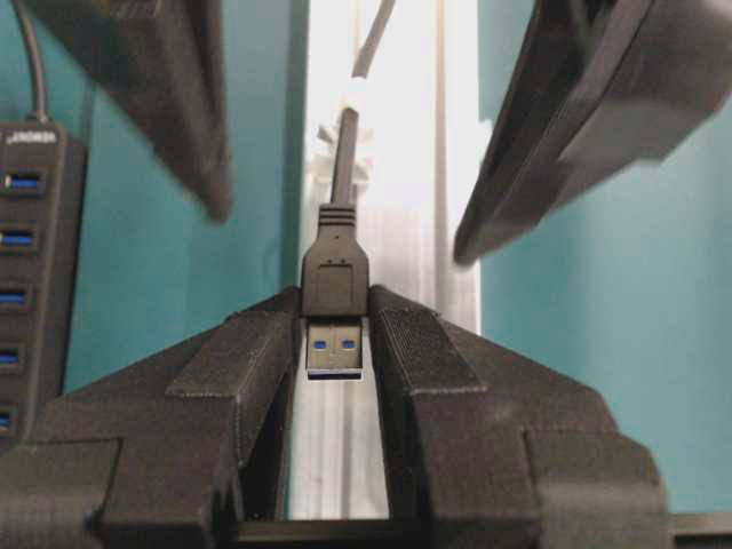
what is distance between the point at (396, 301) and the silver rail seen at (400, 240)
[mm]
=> Approximately 98 mm.
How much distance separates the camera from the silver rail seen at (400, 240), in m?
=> Approximately 0.25 m.
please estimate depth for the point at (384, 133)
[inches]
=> Approximately 10 in.
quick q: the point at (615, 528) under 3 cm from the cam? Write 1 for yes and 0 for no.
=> 0
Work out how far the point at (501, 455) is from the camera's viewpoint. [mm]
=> Approximately 85 mm.
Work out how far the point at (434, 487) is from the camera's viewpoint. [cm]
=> Approximately 8 cm.
